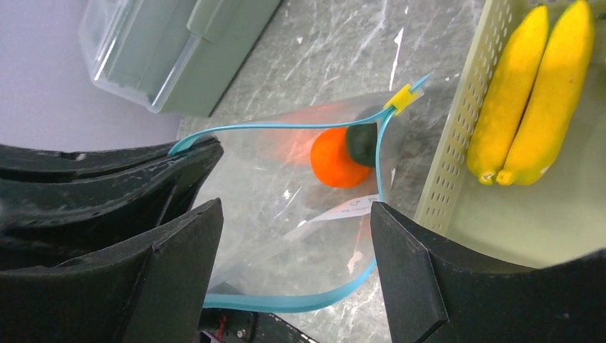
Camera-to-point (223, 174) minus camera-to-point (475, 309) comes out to 21 inches.
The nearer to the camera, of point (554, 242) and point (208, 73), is point (554, 242).
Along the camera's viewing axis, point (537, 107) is 11 inches out.
